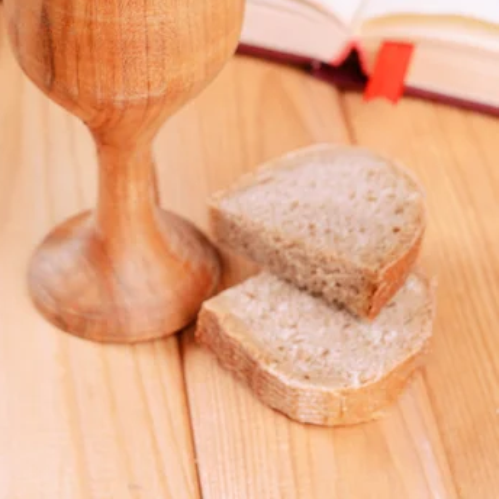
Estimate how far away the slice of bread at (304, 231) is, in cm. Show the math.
Opposite edges: (214, 198), (399, 290)
True size ≈ 7.4 cm
Size in pixels = √((399 - 214)² + (290 - 198)²) = 207 px
Focal length ≈ 1970 px
Depth = focal length · true size / size in pixels = 1970 · 7.4 / 207 = 70.4 cm
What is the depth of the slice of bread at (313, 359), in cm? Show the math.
Opposite edges: (195, 334), (431, 334)
True size ≈ 8.1 cm
Size in pixels = 431 - 195 = 236 px
Depth = focal length · true size / size in pixels = 1970 · 8.1 / 236 = 67.6 cm
